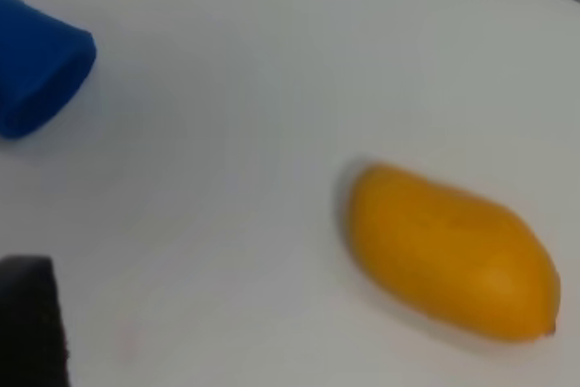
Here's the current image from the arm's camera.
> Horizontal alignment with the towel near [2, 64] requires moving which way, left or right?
left
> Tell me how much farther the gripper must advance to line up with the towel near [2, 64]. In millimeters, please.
349 millimeters
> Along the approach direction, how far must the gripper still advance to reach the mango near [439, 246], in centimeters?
30.8 centimeters
